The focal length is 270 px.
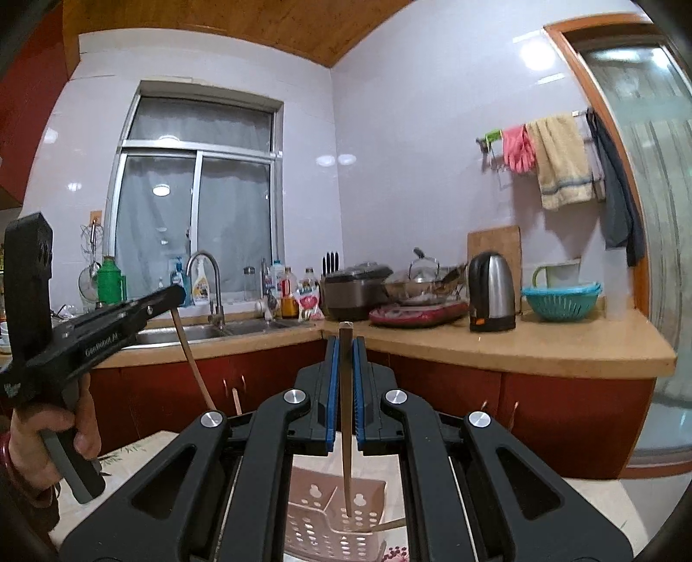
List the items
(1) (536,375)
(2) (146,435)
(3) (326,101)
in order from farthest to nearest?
(3) (326,101)
(2) (146,435)
(1) (536,375)

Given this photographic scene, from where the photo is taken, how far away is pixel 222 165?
154.5cm

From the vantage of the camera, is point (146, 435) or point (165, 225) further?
point (165, 225)

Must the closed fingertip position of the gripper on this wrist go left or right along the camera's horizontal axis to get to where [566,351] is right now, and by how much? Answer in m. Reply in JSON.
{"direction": "right", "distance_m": 0.456}

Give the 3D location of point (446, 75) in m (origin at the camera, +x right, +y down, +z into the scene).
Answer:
(0.542, -1.106, 1.068)

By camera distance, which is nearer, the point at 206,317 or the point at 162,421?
the point at 162,421

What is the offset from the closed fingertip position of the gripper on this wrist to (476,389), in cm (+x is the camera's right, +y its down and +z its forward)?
(30.1, 22.3, 40.4)

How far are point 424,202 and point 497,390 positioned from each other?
3.410ft

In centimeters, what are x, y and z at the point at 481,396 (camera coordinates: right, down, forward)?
(31.3, 27.4, 52.1)

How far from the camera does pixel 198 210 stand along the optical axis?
4.681ft

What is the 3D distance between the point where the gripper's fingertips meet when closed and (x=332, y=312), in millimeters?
1078

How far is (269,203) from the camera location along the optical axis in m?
1.736

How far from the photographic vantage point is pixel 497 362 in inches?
19.43

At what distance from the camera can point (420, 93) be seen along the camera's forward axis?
1228 millimetres

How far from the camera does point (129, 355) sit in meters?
0.598

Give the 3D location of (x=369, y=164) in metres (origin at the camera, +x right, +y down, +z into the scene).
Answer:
(0.145, -0.732, 1.608)

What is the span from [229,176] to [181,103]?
75.1cm

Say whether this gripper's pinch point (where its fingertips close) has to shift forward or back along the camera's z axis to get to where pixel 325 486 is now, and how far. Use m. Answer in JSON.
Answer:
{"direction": "forward", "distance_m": 0.123}

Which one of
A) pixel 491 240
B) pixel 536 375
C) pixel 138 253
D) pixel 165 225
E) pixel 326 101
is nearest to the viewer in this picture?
pixel 536 375

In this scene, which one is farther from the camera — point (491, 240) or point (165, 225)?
point (165, 225)

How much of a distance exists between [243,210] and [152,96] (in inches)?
46.76

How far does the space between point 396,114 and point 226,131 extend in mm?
1194

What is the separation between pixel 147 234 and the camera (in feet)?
4.160

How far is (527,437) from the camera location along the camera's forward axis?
16.58 inches

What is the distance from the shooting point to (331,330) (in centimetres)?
103.0

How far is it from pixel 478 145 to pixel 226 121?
1.697m

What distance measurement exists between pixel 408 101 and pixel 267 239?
1.256 meters
